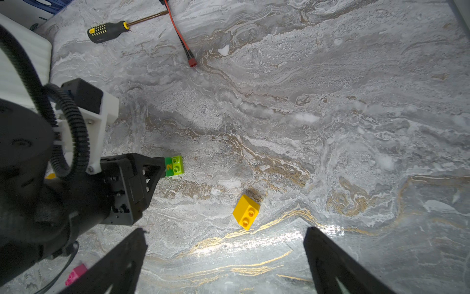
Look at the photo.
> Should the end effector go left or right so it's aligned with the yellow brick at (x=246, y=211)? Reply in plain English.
To grasp the yellow brick at (x=246, y=211), the jaws have to slide right.
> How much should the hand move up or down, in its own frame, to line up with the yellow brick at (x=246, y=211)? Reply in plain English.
The up/down offset of the yellow brick at (x=246, y=211) from the tool axis, in the gripper frame, is 10.1 cm down.
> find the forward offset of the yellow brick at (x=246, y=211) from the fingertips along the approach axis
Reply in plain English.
Only counting the approach direction, the yellow brick at (x=246, y=211) is forward of the fingertip plane by 11.1 cm.
